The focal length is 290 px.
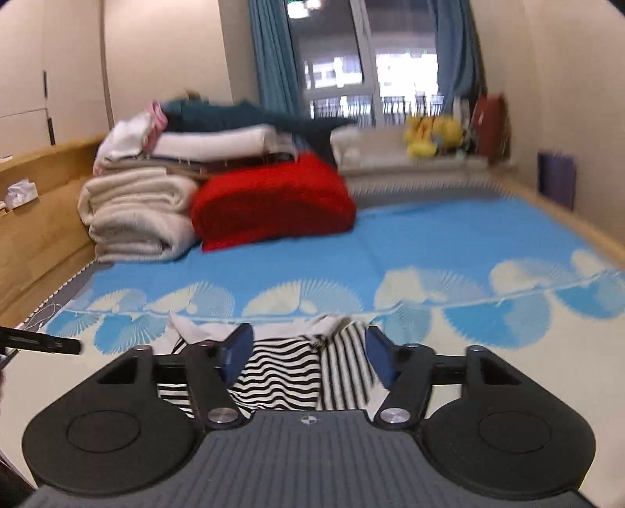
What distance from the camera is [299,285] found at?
780mm

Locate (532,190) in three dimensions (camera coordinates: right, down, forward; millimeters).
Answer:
(1144, -378, 1157)

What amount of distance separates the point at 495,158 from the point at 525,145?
0.668 feet

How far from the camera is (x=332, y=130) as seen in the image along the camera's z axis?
1.047m

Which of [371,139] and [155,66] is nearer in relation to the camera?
[155,66]

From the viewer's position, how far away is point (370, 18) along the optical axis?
5.813ft

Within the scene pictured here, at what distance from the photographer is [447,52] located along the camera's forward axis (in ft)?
5.085

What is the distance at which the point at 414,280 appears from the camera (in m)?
0.707

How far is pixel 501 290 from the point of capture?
598mm

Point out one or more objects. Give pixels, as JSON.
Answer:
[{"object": "wooden headboard", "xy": [43, 219]}]

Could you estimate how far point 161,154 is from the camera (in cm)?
104.2

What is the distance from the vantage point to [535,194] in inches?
42.21

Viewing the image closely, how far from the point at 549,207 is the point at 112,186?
1868mm

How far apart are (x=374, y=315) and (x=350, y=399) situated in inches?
9.43

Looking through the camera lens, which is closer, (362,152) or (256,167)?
(256,167)

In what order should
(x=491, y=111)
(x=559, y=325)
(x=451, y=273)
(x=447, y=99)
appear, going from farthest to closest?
(x=447, y=99), (x=491, y=111), (x=451, y=273), (x=559, y=325)

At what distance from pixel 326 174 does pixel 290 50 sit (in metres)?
1.474

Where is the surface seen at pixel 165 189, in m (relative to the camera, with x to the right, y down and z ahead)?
(-0.576, -0.294, 1.039)
